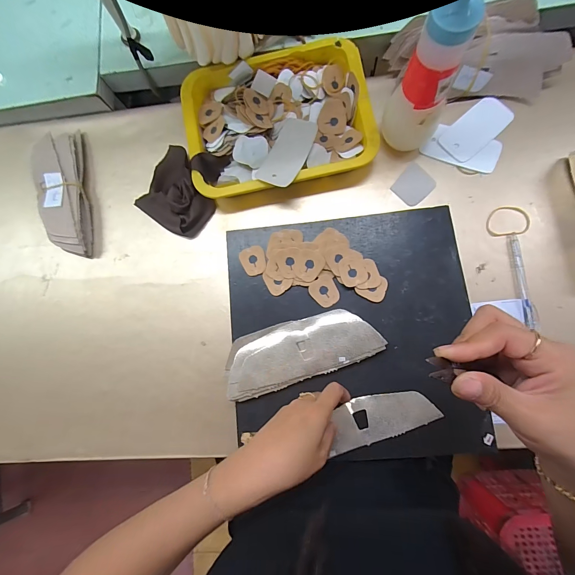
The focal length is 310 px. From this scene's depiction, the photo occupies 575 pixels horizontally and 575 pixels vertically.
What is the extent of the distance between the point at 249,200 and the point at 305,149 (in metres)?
0.107

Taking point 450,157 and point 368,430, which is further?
point 450,157

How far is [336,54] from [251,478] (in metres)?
0.533

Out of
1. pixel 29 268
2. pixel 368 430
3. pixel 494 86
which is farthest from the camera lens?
pixel 29 268

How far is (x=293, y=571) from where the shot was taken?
19.9cm

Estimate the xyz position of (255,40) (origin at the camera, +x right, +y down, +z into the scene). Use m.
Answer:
(-0.045, -0.352, 0.437)

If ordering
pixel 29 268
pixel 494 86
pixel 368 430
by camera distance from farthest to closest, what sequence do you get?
pixel 29 268
pixel 494 86
pixel 368 430

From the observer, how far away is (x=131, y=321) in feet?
1.447

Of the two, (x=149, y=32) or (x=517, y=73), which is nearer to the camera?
(x=517, y=73)

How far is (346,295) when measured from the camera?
0.396 meters

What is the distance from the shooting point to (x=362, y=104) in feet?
1.338

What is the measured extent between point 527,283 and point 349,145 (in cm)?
29.6

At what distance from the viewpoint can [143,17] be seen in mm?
474

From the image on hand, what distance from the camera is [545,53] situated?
0.380m

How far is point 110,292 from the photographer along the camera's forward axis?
45.6cm

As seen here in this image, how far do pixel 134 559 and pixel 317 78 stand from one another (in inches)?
23.27

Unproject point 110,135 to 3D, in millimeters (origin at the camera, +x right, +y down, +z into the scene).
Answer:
(-277, -237, 478)

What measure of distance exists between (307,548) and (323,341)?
0.656 ft

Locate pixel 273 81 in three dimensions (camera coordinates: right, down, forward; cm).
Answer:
(-2.0, -29.3, 43.6)

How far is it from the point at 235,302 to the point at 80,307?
0.795 ft

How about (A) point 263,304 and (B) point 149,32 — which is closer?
(A) point 263,304

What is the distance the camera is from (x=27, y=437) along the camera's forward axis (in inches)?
17.19

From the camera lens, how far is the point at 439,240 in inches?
15.57
